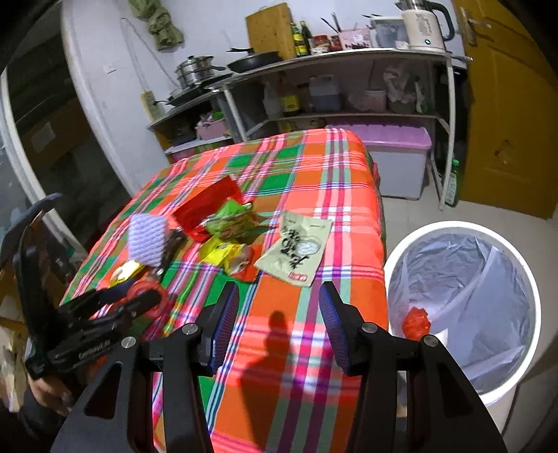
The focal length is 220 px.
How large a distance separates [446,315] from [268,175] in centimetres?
41.6

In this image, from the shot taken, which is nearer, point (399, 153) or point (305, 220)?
point (305, 220)

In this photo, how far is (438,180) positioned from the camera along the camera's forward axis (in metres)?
0.872

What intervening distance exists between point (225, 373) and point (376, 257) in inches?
6.63

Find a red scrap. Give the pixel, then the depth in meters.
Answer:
(416,322), 0.297 meters

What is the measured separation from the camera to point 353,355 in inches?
2.61

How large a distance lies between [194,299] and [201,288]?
15 mm

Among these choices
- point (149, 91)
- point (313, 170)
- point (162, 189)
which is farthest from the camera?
point (149, 91)

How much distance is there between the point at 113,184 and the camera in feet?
7.437

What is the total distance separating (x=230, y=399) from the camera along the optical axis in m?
0.123

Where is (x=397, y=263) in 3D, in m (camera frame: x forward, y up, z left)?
(0.226, -0.035, -0.143)

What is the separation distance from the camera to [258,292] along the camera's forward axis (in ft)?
0.634

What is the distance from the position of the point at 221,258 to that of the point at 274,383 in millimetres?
121

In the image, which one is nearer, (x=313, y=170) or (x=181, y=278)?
(x=181, y=278)

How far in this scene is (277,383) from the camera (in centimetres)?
12.8

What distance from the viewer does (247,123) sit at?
1065 millimetres

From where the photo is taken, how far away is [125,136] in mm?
1062

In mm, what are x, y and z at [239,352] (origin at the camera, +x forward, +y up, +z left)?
(153, -96, 31)
